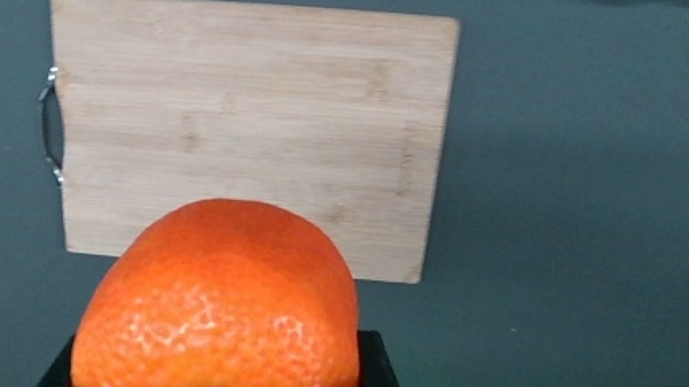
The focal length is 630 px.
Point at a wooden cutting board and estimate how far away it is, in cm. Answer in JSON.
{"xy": [310, 110], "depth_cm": 52.2}
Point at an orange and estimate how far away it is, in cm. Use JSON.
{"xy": [217, 349], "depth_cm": 11.8}
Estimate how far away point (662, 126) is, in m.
0.52
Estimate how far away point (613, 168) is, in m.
0.53
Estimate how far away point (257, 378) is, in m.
0.12
